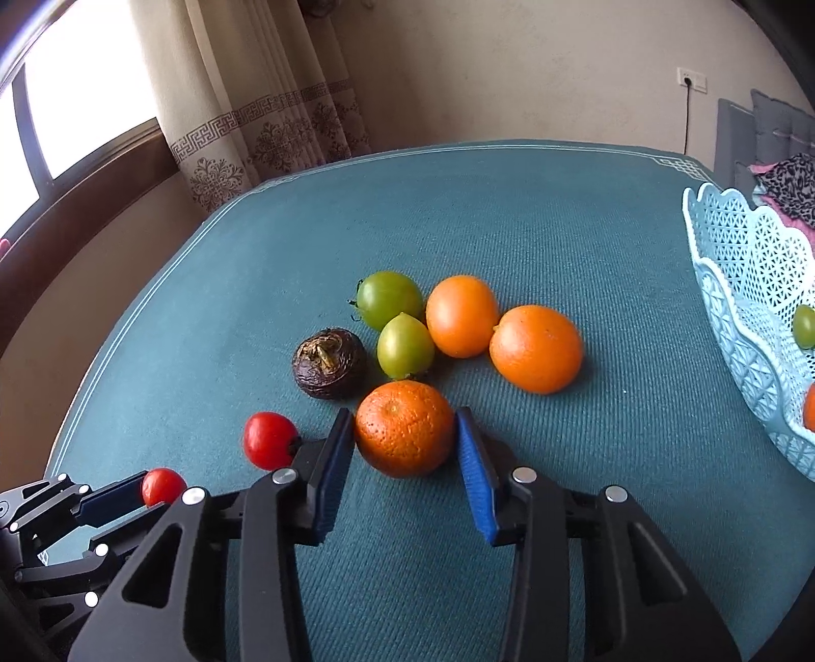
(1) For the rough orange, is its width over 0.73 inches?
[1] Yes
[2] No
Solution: 1
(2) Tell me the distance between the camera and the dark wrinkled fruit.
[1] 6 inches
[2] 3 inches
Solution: 1
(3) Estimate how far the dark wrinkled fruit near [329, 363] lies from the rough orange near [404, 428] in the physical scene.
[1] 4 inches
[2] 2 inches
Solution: 2
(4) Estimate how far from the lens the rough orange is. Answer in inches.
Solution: 4 inches.
